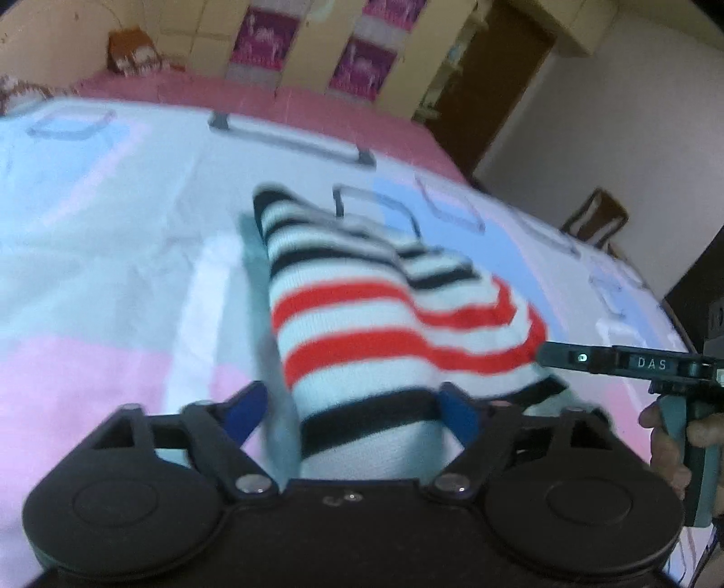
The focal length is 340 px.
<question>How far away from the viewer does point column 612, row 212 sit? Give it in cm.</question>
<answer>That's 194.1 centimetres.</answer>
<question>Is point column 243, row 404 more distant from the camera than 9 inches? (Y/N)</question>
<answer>N</answer>
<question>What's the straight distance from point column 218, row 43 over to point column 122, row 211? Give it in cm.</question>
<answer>~236.7 centimetres</answer>
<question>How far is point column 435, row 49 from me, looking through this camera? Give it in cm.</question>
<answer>It's about 196.2 centimetres away.</answer>
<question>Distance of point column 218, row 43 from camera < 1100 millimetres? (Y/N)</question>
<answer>N</answer>
